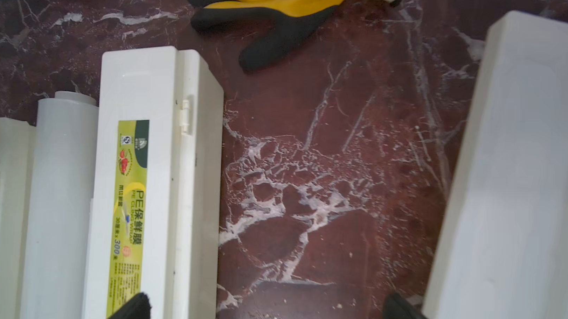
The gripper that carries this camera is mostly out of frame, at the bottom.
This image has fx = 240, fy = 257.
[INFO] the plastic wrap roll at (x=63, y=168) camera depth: 10.2 in
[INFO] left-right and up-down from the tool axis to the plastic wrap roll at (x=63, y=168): left: 8.7 in and down: 1.0 in
